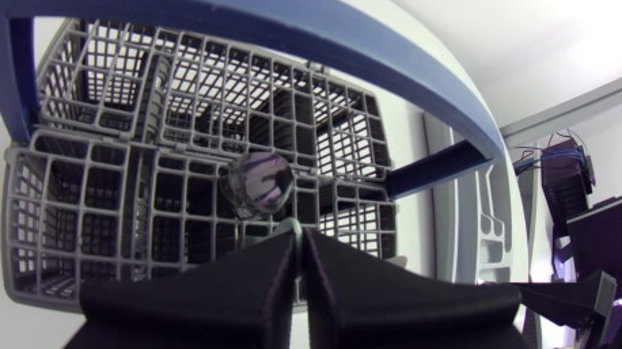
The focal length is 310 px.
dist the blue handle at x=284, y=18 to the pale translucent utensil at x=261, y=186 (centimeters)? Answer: roughly 7.8cm
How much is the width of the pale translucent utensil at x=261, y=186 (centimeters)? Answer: roughly 3.0cm
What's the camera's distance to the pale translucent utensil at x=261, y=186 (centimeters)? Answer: roughly 12.1cm
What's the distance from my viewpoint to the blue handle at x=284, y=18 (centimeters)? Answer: roughly 5.4cm
